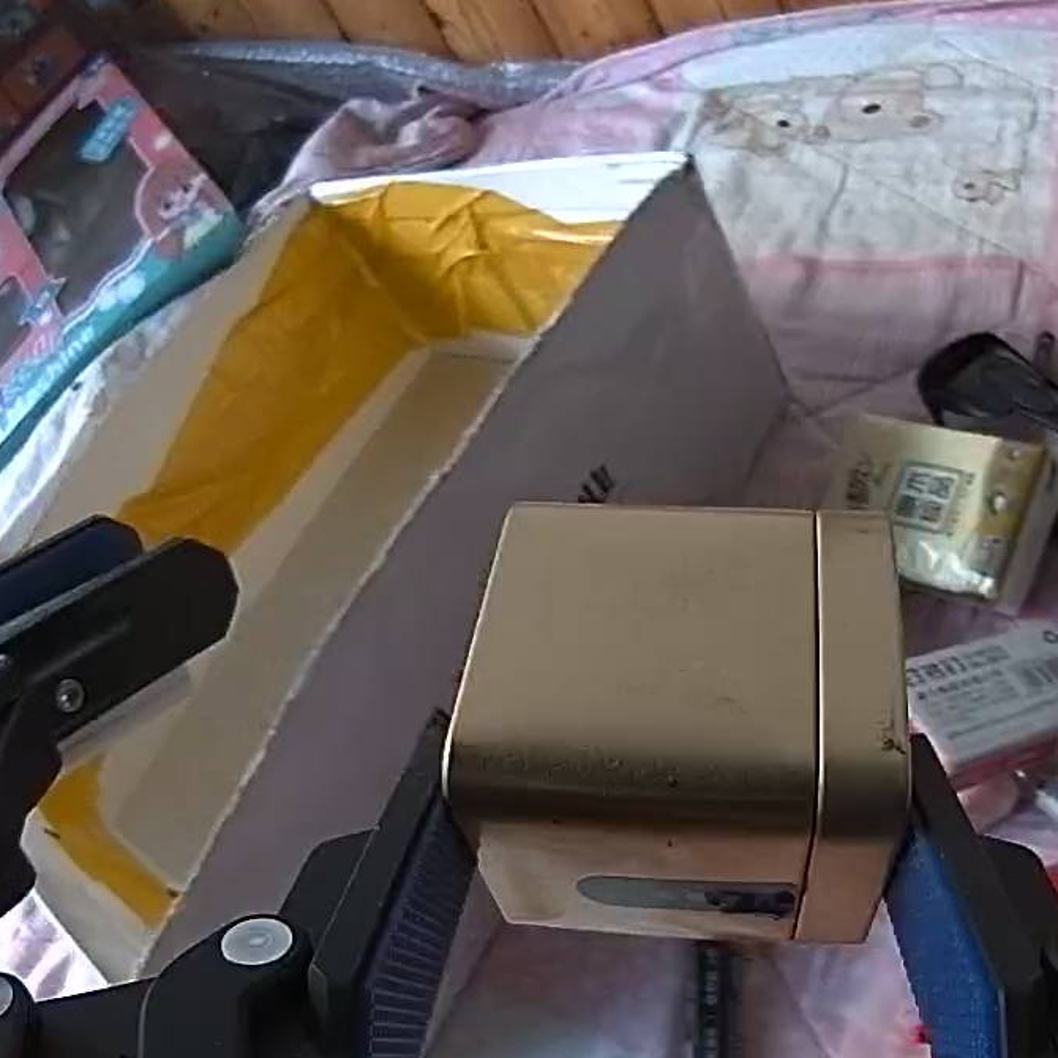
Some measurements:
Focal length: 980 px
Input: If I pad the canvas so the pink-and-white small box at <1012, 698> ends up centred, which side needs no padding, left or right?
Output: left
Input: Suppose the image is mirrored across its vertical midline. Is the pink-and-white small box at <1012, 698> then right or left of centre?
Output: left
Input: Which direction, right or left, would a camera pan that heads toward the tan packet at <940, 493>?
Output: right
